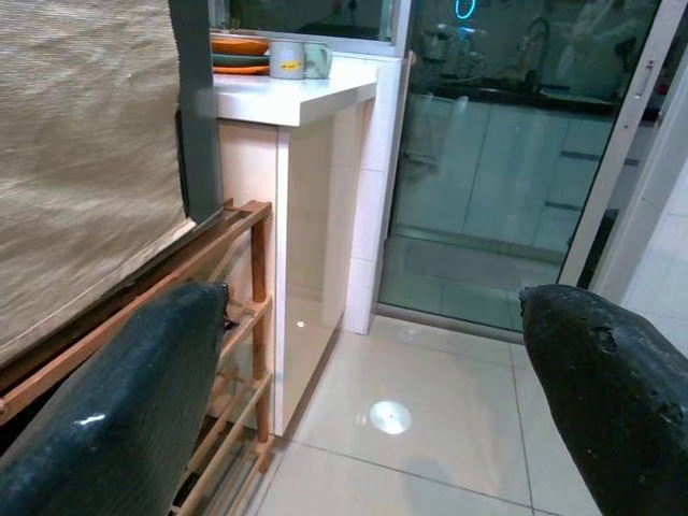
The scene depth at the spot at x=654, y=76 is 931 mm.
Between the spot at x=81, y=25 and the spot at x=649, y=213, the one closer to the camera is the spot at x=81, y=25.
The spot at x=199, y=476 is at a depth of 721 mm.
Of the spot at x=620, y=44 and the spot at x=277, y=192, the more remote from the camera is the spot at x=620, y=44.
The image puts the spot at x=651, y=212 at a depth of 1004 mm.
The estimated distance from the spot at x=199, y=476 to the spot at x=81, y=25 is 676 mm.
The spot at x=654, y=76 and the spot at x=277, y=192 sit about 861 mm from each other.
